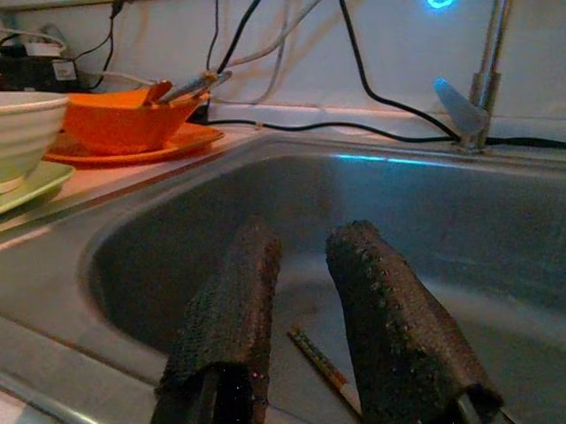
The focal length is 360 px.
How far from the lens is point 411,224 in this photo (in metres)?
0.423

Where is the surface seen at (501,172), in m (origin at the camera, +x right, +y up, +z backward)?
(0.233, 0.038, -0.374)

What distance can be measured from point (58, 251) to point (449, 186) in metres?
0.375

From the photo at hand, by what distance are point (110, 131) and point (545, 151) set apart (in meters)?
0.493

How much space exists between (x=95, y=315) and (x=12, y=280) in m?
0.057

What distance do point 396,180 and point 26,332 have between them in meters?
0.374

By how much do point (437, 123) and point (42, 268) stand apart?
1.434 ft

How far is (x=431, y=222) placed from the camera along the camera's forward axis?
41.4 cm

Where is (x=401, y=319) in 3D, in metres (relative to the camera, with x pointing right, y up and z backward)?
(0.021, -0.020, -0.063)

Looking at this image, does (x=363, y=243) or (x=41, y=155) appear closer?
(x=363, y=243)

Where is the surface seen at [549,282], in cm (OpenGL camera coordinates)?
(28.7, -8.0, -37.8)

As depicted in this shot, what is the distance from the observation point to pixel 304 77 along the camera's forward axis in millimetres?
519

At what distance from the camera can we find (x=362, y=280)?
7.7cm

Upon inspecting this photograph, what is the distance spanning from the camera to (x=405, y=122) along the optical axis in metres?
0.471

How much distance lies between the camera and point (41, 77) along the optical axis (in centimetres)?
62.0

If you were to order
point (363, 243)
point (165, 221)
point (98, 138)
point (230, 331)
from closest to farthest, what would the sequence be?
1. point (230, 331)
2. point (363, 243)
3. point (165, 221)
4. point (98, 138)

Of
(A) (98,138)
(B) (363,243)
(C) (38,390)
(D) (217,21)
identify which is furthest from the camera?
(D) (217,21)

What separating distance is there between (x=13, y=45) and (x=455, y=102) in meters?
0.736

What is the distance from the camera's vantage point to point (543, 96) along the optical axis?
0.419 m

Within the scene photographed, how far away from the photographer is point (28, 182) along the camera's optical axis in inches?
10.36

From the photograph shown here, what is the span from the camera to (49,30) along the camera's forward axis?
2.302 ft

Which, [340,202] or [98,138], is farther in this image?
[340,202]
